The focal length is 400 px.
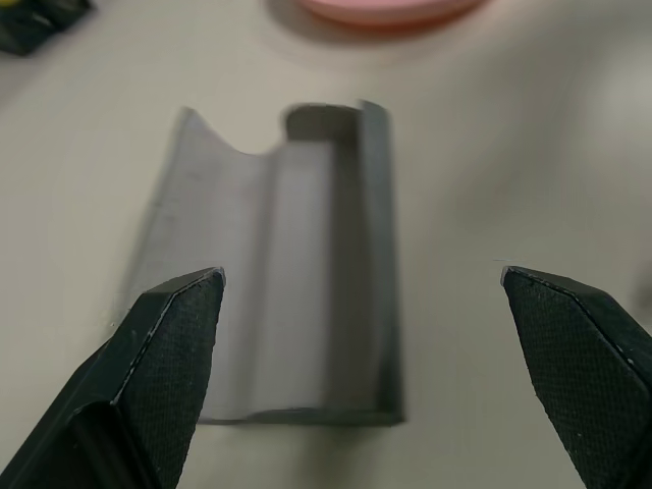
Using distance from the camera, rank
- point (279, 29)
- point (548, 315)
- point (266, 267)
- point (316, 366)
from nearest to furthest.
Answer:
point (548, 315)
point (316, 366)
point (266, 267)
point (279, 29)

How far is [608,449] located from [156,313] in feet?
0.26

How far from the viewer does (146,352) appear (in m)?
0.06

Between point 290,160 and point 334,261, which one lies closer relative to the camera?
point 334,261

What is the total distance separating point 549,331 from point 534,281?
11mm

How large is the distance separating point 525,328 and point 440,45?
9.03 inches

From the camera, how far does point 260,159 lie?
0.24 m

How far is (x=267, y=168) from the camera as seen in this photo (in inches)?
9.13

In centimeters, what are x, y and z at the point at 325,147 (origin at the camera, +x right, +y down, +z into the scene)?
(-0.1, -5.7, 23.0)

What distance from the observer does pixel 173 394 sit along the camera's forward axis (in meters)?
0.07

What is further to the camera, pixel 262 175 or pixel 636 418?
pixel 262 175

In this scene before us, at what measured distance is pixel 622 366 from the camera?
0.06 m

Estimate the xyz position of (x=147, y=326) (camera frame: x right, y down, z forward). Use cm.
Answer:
(-3.0, 1.3, 6.7)

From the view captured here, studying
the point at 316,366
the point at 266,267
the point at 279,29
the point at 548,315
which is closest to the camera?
the point at 548,315

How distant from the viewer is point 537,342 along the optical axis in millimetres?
87

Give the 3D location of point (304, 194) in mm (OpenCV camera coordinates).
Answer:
(-13, -28, 217)

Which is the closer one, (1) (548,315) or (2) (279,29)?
(1) (548,315)

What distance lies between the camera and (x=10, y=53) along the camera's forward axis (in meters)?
0.39

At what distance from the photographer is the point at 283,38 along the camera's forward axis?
300 mm

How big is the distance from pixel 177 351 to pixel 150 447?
0.02 m

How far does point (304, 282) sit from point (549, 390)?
122mm

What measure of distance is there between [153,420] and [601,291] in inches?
3.23

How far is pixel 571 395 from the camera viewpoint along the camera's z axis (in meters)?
0.07
